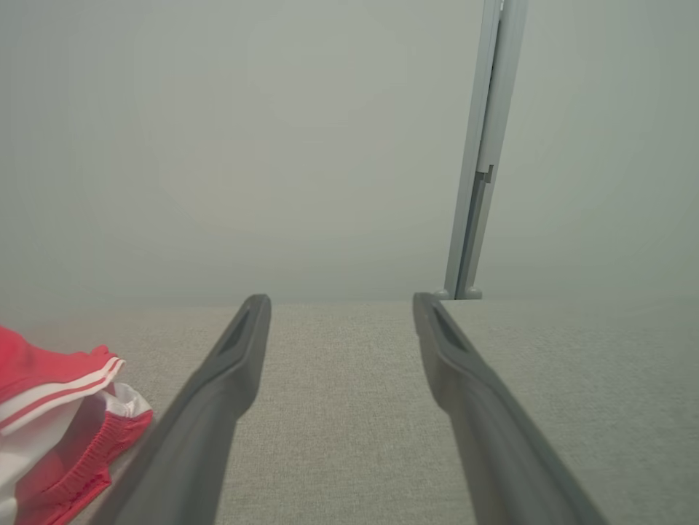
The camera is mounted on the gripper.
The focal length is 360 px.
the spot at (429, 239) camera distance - 0.724 m
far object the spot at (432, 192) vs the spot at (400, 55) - The spot at (432, 192)
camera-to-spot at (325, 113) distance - 0.613 m
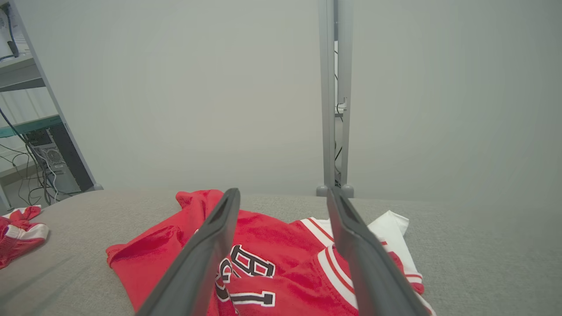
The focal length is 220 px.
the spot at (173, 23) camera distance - 0.571 m
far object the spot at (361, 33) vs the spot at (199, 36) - The spot at (199, 36)
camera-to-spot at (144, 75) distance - 0.652 m
